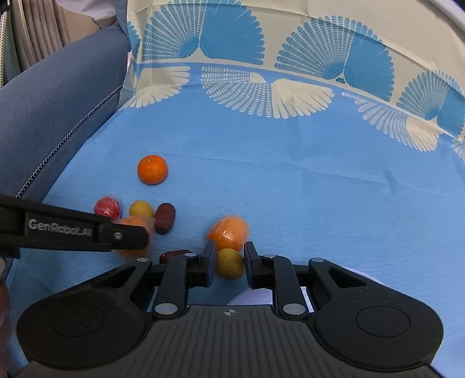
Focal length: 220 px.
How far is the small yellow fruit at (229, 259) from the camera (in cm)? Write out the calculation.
Real span ≈ 2.1 cm
Edge pixels: (229, 279), (230, 248)
Apparent span = √((230 - 229)² + (279 - 248)²) = 31 px
Distance from the camera = focal length · real span / apparent span = 220 · 2.1 / 31 = 14.9 cm
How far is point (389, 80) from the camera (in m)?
0.34
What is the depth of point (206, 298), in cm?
17.3
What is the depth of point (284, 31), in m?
0.33
